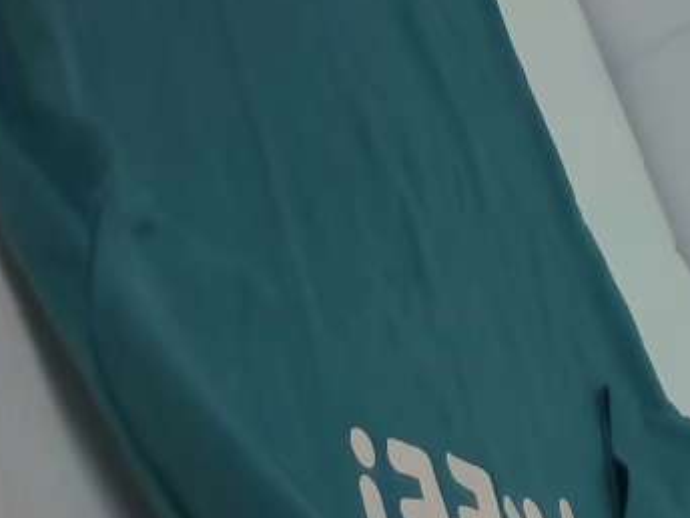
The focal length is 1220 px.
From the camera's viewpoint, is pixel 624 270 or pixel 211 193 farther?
pixel 624 270

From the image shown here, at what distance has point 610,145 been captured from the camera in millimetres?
974

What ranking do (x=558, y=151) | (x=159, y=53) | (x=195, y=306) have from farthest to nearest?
(x=558, y=151) → (x=159, y=53) → (x=195, y=306)

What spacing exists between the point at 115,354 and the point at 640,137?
87.7cm

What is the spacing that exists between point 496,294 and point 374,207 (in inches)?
3.78

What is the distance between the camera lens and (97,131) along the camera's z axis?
0.324m

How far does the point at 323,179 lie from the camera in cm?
45.6

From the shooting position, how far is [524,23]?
2.962ft

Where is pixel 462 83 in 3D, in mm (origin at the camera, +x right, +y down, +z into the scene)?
(64, -95, 670)

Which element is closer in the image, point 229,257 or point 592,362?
point 229,257

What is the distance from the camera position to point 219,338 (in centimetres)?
34.0

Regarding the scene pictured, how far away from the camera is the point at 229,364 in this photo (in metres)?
0.338

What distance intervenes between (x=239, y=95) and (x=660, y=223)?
25.28 inches

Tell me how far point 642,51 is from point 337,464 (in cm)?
83.5

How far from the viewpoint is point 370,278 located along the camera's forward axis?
44.7 centimetres

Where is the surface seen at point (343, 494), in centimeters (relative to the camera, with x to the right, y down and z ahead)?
(0.0, 7.0, 35.7)

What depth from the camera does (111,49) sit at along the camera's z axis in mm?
372

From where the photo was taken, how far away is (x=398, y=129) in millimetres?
552

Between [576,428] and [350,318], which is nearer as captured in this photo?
[350,318]

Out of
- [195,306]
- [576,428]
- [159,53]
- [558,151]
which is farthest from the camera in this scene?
[558,151]

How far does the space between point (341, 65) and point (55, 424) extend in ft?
0.954

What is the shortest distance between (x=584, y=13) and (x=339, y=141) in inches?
28.78

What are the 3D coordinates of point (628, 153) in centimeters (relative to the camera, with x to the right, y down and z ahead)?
(23.5, -8.7, 102.0)
